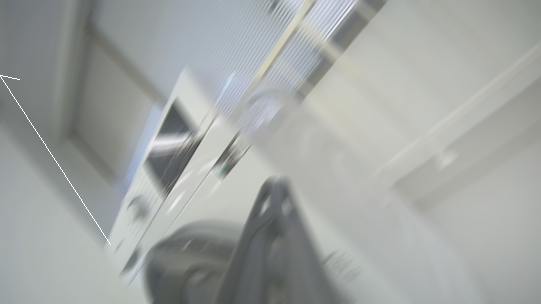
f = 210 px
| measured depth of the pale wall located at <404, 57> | 95 cm |
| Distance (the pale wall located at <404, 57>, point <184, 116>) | 103 cm |
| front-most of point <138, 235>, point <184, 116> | point <184, 116> |
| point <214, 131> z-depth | 30 cm |
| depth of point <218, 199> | 33 cm |
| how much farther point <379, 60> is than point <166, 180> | 60 cm |
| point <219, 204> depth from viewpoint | 33 cm |
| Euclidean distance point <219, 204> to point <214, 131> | 11 cm |
